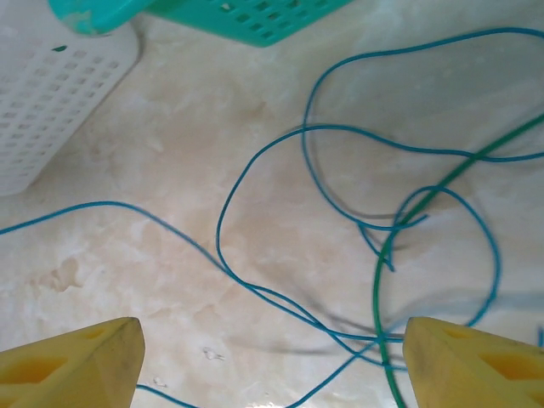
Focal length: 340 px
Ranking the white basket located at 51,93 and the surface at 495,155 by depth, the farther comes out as the white basket located at 51,93.
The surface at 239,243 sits 20.3 cm from the camera.
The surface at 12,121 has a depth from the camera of 22.2 cm.
